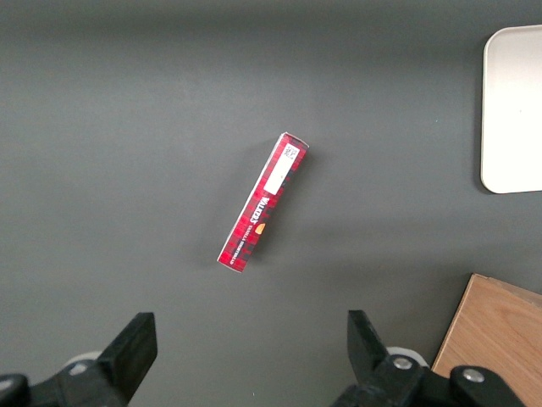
farther from lens, the surface at (305, 253) or the surface at (275, 170)	surface at (305, 253)
camera range to the surface at (388, 214) (cm)	56.0
measured depth of the surface at (444, 309) (cm)	59.1
the surface at (115, 77) depth estimate (cm)	51.8
the surface at (246, 119) depth estimate (cm)	53.0
